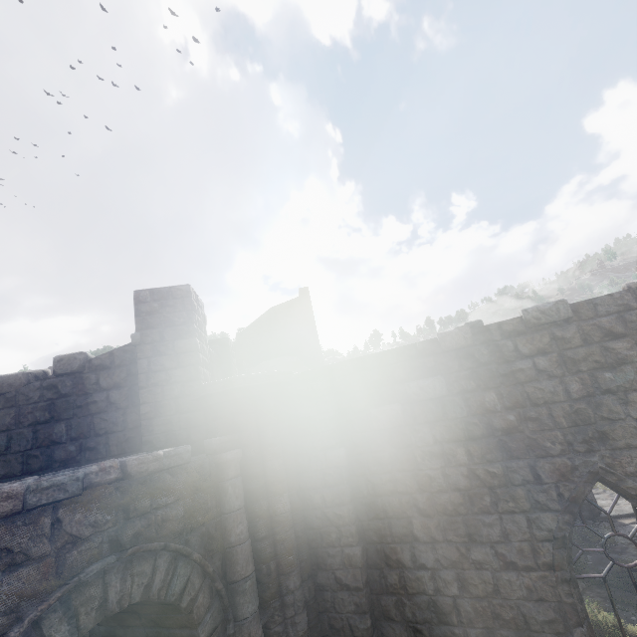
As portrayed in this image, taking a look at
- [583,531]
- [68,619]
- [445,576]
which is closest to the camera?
[68,619]

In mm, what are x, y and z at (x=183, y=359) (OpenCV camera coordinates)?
(-3070, 940, 7250)

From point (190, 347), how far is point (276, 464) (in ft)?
10.5

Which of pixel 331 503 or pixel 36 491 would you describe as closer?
pixel 36 491

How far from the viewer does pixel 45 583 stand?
10.3 feet

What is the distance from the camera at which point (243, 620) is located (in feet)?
16.5

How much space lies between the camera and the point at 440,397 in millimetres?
6164

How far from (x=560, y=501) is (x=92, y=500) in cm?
676

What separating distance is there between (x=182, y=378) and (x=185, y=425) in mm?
1012

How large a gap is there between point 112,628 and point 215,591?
1.78 metres

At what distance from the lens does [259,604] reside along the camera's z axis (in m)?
5.62

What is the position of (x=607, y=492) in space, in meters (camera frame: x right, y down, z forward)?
(12.95, 7.78, 14.27)

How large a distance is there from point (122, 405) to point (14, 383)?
7.75 ft

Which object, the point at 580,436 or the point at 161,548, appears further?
the point at 580,436

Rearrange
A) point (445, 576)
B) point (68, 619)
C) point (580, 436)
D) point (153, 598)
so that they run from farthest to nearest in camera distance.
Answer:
point (445, 576) > point (580, 436) > point (153, 598) > point (68, 619)

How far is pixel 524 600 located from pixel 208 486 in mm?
5440

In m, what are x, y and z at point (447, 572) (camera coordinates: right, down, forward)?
(2.29, 4.51, 5.65)

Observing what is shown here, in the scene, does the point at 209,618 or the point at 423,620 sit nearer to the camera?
the point at 209,618

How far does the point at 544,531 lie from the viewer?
514 centimetres

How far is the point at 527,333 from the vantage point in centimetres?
578

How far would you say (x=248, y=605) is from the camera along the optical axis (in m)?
5.10

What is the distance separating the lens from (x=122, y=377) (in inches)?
286

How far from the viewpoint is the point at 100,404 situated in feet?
23.2
